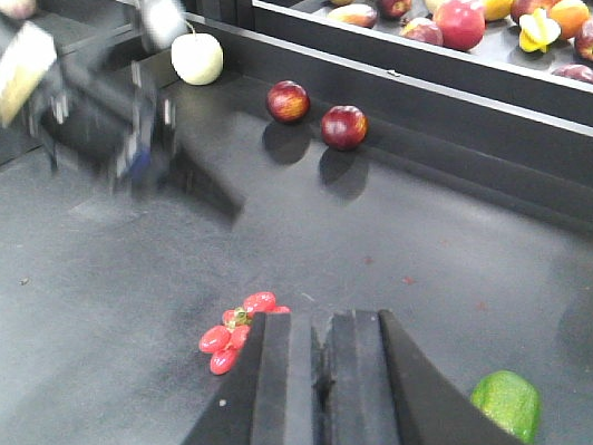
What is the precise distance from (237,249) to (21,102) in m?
0.29

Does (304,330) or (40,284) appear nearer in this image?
(304,330)

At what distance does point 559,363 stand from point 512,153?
32.9cm

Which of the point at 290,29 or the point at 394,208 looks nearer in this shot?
the point at 394,208

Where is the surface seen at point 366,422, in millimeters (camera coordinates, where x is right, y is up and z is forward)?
(11, -31, 86)

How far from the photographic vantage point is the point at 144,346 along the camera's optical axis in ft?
1.66

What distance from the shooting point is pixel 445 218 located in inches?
25.57

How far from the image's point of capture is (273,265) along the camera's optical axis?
1.915ft

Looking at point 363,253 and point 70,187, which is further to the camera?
point 70,187

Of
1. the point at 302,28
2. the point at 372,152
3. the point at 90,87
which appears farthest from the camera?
the point at 302,28

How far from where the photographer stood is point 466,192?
0.69 metres

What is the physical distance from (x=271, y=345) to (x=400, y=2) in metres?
1.10

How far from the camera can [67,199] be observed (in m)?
0.67

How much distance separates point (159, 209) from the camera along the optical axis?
2.160ft

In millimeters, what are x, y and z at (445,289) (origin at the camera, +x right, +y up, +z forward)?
(152, -68, 559)

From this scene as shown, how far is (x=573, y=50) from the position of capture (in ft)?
3.32

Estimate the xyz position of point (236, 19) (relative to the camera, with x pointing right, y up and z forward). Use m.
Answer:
(-0.105, 0.360, 0.972)

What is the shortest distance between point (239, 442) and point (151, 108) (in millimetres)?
335

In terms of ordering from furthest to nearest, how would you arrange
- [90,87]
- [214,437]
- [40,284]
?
[40,284], [90,87], [214,437]

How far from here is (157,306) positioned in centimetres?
54.2

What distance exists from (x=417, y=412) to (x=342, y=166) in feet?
2.16

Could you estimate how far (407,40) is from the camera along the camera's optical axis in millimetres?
867

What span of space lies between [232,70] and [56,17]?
0.45 m
